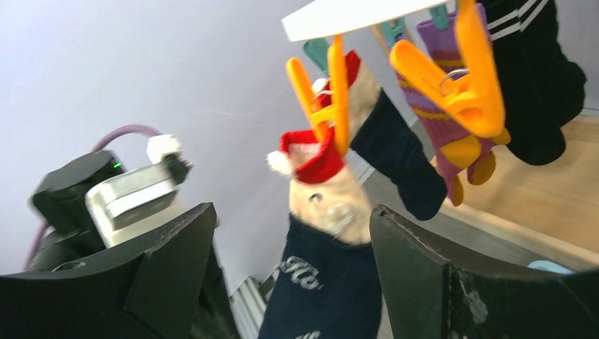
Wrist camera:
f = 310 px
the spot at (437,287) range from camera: 8 centimetres
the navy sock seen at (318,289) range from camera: 20 centimetres
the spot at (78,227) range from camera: 26 centimetres
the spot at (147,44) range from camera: 54 centimetres
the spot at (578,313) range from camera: 4 centimetres
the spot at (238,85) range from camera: 64 centimetres
